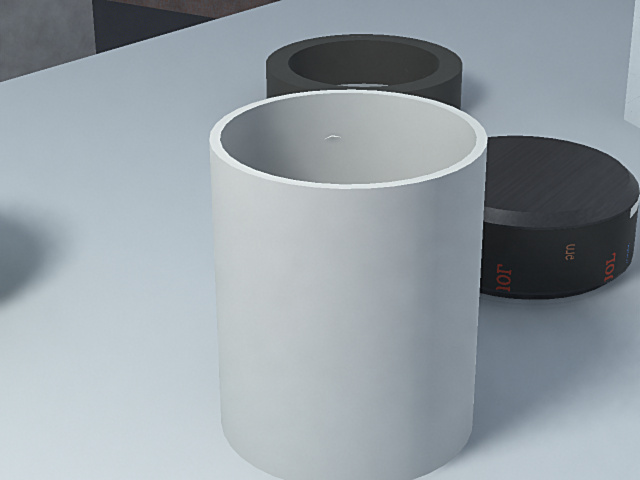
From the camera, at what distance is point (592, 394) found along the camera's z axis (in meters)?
0.435

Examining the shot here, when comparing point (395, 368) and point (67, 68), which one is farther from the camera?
point (67, 68)

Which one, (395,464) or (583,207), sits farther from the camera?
(583,207)

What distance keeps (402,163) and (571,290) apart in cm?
10.3

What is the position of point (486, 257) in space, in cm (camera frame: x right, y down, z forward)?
(6.0, 0.6, 48.8)

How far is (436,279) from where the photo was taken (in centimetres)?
36.9

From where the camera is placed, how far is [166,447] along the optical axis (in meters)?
0.409

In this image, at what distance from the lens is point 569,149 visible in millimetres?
535

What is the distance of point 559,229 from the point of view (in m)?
0.478

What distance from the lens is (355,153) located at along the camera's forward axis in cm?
42.6

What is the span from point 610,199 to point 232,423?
0.172 metres

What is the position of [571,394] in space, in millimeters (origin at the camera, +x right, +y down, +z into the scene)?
(81, 50, 435)

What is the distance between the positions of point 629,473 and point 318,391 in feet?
0.318

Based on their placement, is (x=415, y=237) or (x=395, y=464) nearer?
(x=415, y=237)

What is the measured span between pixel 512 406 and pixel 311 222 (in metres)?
0.113

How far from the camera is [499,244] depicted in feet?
1.586

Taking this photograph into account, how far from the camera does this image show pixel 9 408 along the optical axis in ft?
1.408
